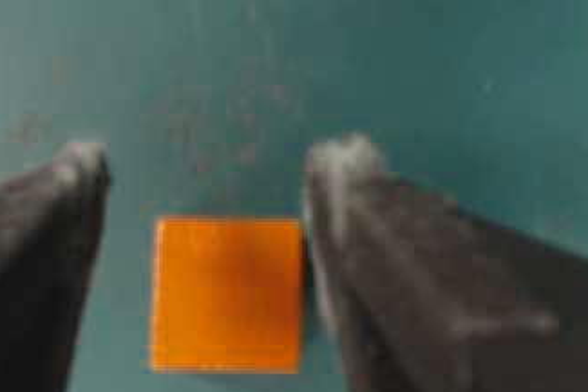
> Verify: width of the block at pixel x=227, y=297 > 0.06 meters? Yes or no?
no
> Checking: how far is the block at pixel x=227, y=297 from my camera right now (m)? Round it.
0.19 meters
